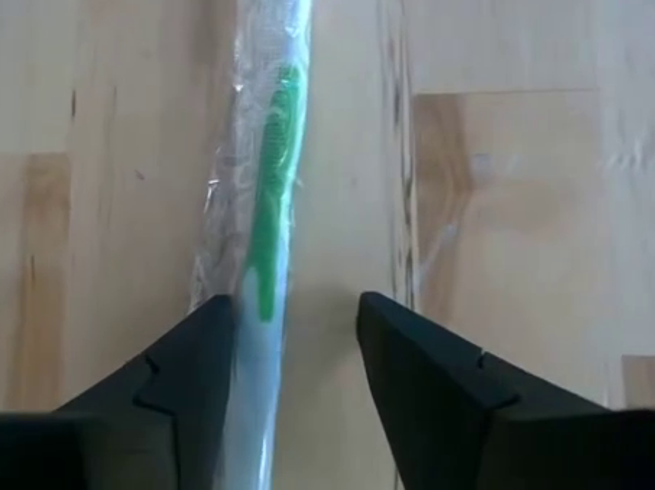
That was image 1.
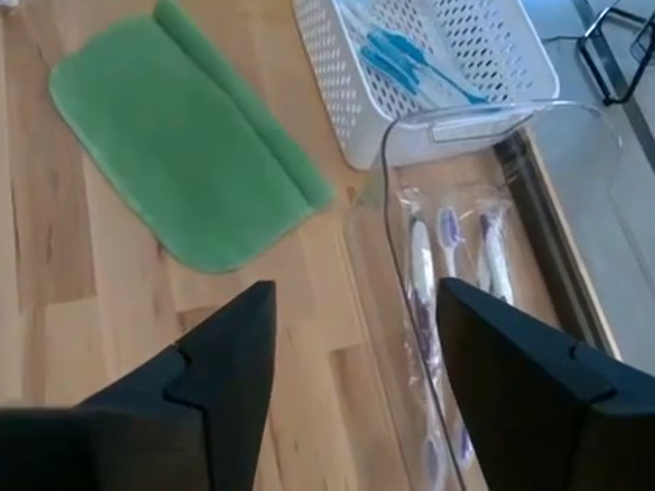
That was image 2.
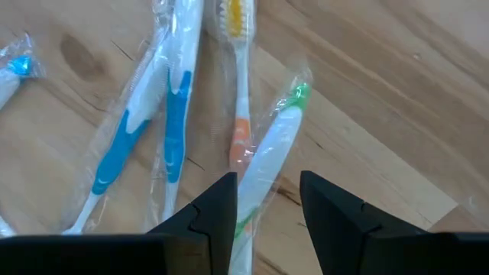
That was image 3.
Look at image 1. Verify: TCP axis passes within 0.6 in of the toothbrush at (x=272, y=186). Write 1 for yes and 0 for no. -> 0
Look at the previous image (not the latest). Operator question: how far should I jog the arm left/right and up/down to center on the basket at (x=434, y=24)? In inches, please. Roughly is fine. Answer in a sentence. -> In its own frame, the gripper should go toward the basket at (x=434, y=24) by 4 in right and 2 in up.
